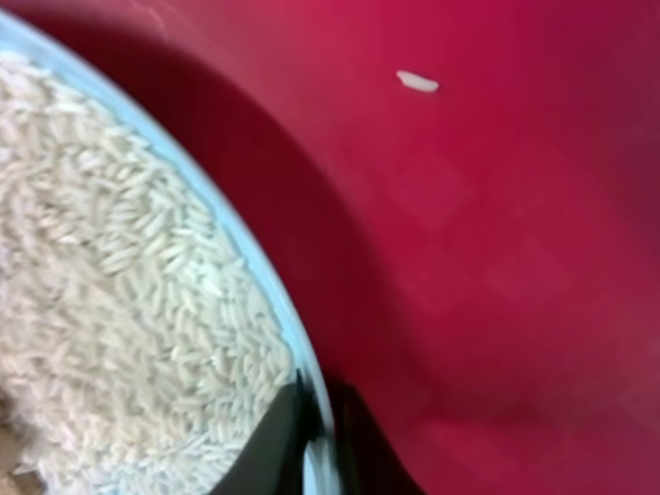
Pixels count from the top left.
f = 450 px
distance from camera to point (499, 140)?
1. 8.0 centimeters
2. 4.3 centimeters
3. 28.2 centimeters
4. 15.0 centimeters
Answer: 1.
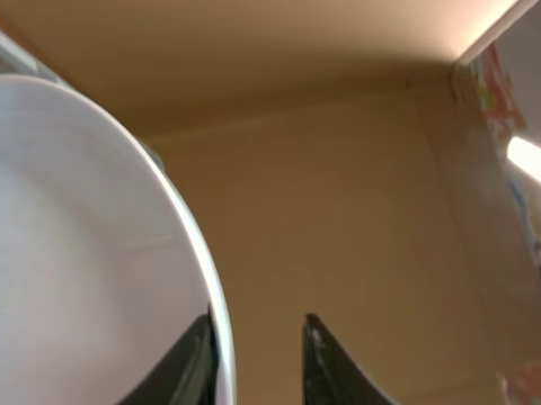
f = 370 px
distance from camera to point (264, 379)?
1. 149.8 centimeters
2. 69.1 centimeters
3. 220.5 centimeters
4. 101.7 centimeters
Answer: 2.
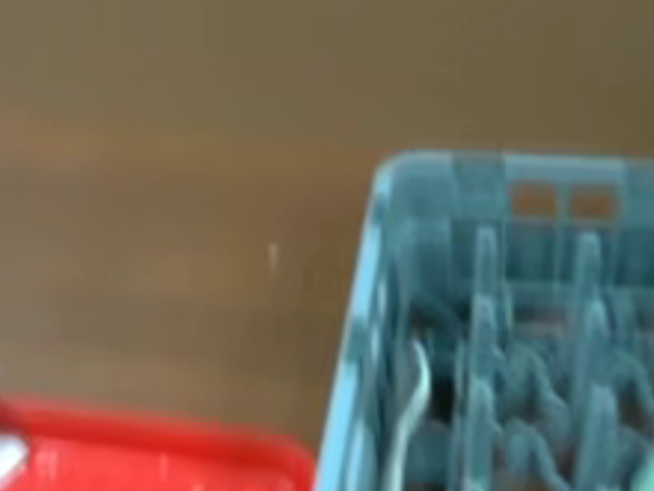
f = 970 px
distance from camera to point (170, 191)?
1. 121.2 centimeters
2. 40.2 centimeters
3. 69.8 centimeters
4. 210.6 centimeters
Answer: 3.
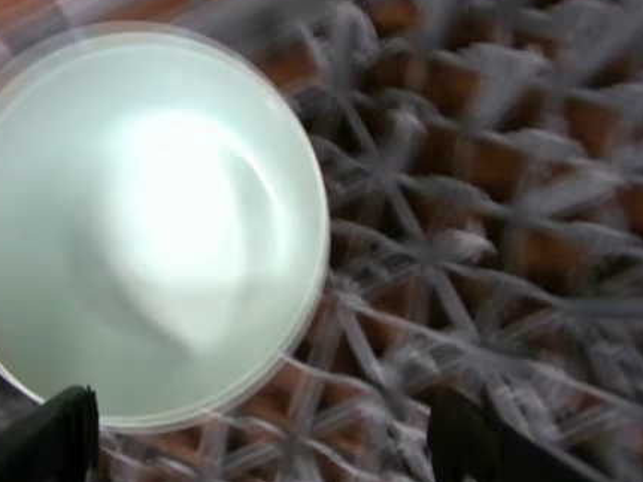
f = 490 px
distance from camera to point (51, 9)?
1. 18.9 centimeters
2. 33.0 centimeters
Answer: 1.
